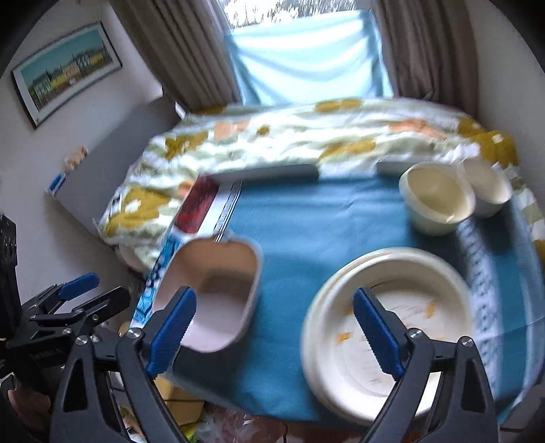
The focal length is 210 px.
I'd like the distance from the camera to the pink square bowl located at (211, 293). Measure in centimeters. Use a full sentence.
The photo places the pink square bowl located at (211, 293) at a depth of 30.2 centimeters.
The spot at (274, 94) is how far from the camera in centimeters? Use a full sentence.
Looking through the camera, the spot at (274, 94) is about 128.8 centimeters away.
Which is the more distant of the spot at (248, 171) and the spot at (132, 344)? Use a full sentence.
As for the spot at (248, 171) and the spot at (132, 344), the farther away is the spot at (248, 171).
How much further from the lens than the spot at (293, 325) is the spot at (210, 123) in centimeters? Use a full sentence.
The depth of the spot at (210, 123) exceeds that of the spot at (293, 325) by 92.1 centimeters.
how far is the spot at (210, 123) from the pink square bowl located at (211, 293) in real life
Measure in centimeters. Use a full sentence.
The vector from the pink square bowl located at (211, 293) to the spot at (210, 123) has a length of 120.4 centimeters.
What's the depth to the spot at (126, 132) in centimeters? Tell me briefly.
The depth at the spot at (126, 132) is 93.1 centimeters.
